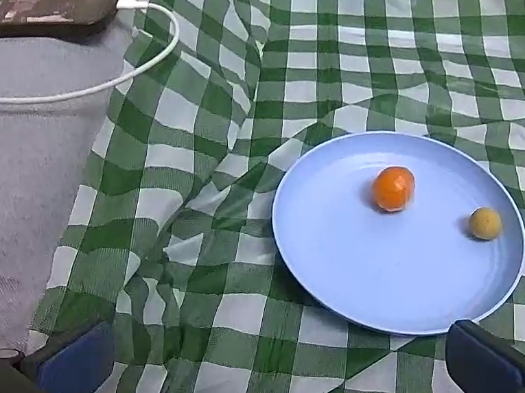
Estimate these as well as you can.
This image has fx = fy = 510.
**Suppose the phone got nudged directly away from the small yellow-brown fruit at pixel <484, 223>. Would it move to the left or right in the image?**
left

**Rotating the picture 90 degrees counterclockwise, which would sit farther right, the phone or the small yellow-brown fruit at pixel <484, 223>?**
the small yellow-brown fruit

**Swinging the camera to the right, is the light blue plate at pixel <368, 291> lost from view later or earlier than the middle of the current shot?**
later

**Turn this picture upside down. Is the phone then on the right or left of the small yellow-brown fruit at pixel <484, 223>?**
right

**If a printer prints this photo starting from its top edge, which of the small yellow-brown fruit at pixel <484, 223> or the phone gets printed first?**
the phone

